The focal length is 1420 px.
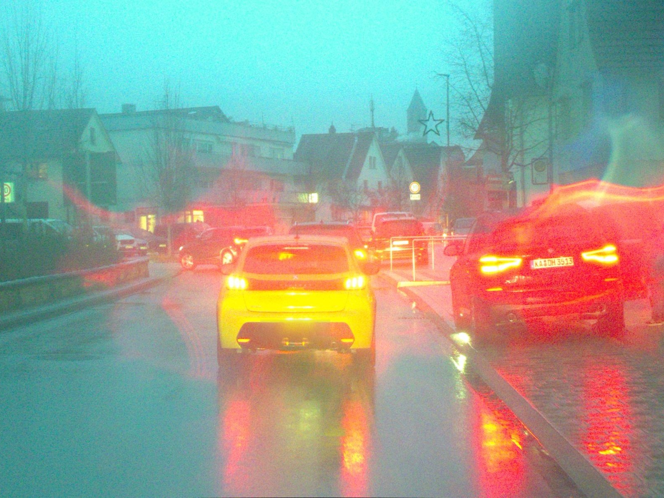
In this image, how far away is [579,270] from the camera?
17107 millimetres

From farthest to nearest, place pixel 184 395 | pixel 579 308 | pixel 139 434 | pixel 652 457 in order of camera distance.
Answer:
pixel 579 308
pixel 184 395
pixel 139 434
pixel 652 457

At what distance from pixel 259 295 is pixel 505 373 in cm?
267

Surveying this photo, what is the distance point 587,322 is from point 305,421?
14.2 feet

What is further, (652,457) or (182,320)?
(182,320)

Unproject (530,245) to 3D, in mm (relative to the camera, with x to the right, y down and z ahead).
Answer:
(2375, -37, 17055)

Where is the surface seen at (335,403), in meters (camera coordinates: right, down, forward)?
(0.03, 1.57, 14.63)

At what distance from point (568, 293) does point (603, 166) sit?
68.7 feet

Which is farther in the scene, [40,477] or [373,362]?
[373,362]

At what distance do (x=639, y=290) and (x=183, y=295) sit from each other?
577 cm

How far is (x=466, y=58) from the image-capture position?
73.0 ft

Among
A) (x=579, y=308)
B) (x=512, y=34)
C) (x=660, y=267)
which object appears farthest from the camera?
(x=512, y=34)

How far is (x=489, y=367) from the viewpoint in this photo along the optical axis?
1512cm

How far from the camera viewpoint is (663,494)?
7933 mm

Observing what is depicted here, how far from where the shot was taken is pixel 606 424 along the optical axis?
1080cm

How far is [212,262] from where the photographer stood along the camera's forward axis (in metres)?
14.5

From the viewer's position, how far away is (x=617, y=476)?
28.5ft

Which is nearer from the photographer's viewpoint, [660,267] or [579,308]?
[579,308]

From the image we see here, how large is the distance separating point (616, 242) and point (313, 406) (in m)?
4.71

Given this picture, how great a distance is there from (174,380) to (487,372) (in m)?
3.30

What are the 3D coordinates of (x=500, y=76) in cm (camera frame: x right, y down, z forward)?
(267, -272, 2258)

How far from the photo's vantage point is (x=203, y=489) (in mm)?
8247

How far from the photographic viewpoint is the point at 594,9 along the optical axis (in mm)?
38351
